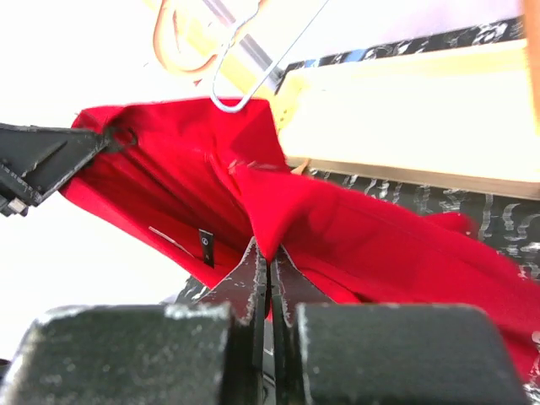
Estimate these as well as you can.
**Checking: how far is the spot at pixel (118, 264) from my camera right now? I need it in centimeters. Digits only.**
75.6

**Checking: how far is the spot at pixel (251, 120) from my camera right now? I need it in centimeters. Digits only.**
24.8

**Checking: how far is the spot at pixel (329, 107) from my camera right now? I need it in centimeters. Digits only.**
76.1

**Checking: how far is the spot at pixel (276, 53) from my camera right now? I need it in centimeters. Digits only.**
92.8

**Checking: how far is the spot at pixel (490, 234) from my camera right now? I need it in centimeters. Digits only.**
45.8

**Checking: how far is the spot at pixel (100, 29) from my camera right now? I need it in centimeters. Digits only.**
65.3

